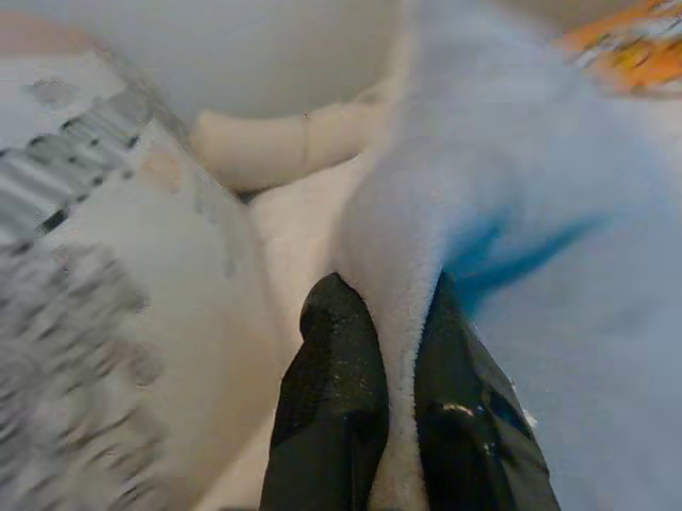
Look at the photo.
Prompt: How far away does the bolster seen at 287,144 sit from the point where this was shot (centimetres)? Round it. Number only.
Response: 93

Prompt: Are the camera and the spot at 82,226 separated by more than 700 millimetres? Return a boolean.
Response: false

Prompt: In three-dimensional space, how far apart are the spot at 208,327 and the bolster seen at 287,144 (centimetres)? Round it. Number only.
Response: 68

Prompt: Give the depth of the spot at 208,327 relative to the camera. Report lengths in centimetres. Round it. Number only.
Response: 33

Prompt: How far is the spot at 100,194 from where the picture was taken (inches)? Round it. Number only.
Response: 13

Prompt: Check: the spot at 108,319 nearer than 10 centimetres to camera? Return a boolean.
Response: false

